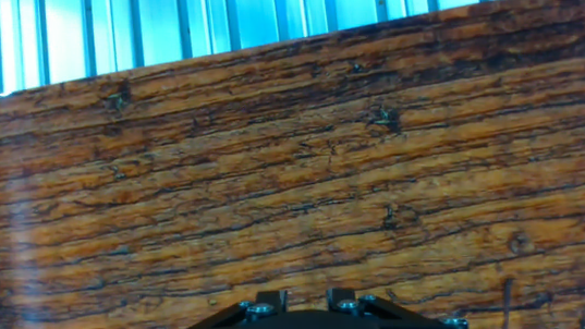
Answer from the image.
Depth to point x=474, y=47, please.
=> About 37.8 centimeters
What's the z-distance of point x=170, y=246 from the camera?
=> About 38.7 centimeters
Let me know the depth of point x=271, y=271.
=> About 37.8 centimeters
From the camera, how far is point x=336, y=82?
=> About 38.6 centimeters
